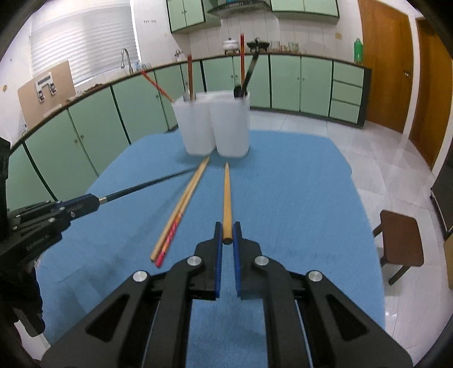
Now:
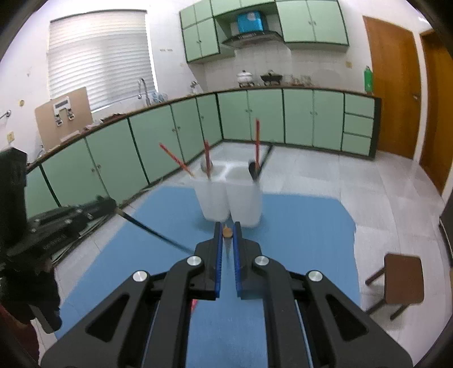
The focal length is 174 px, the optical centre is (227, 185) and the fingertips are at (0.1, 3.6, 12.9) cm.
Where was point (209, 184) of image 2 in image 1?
[191, 107]
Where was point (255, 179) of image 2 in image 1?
[240, 97]
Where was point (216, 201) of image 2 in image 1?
[200, 130]
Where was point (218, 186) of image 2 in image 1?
[202, 110]
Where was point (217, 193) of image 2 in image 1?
[201, 120]
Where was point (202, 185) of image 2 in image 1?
[184, 110]
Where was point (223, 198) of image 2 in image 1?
[207, 125]
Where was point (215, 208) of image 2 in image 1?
[199, 140]
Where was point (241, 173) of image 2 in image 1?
[226, 96]
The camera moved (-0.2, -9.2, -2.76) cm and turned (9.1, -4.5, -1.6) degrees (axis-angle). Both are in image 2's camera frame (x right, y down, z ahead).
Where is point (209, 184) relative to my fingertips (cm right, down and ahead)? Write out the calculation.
Same point in image 1: (191, 107)
Lens distortion: too large to triangulate
Depth ≈ 34.7 cm
Right of the camera = (x - centre x) × depth / focal length = (209 - 227) × 34.7 / 174 = -3.6 cm
Down from the camera = (y - centre y) × depth / focal length = (184 - 185) × 34.7 / 174 = -0.2 cm
From the fingertips = (right, down, depth) - fingertips = (-3.6, -0.2, 34.7) - (0.1, 3.6, 12.9) = (-3.7, -3.8, 21.8) cm
Is that point where the fingertips would close? no
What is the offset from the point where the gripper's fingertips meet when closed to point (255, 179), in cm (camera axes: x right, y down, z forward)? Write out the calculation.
Same point in image 1: (240, 97)
Lens distortion: too large to triangulate
Depth ≈ 30.9 cm
Right of the camera = (x - centre x) × depth / focal length = (255 - 227) × 30.9 / 174 = 5.0 cm
Down from the camera = (y - centre y) × depth / focal length = (179 - 185) × 30.9 / 174 = -1.1 cm
From the fingertips = (right, down, depth) - fingertips = (5.0, -1.1, 30.9) - (0.1, 3.6, 12.9) = (4.9, -4.7, 18.0) cm
Is that point where the fingertips would close? no
